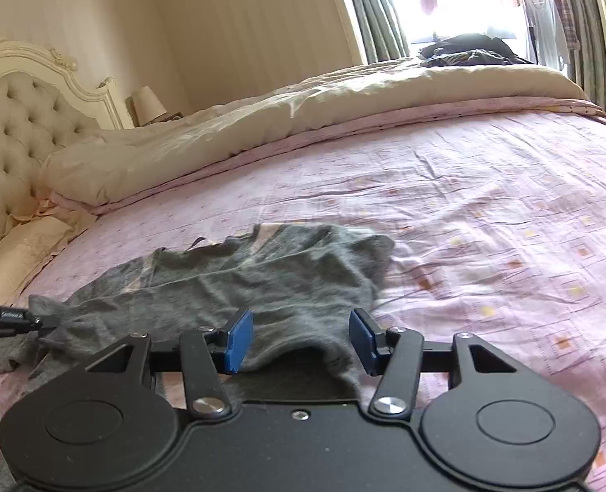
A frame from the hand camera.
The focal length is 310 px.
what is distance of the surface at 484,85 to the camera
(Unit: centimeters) ~54.4 cm.
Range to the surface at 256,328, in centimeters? ~22.8 cm.
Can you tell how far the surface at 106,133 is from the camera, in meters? ~0.985 m.
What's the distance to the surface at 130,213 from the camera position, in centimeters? ~68.0 cm.
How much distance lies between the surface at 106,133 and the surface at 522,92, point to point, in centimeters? ~138.9 cm.
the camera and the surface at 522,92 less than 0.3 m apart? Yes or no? No.
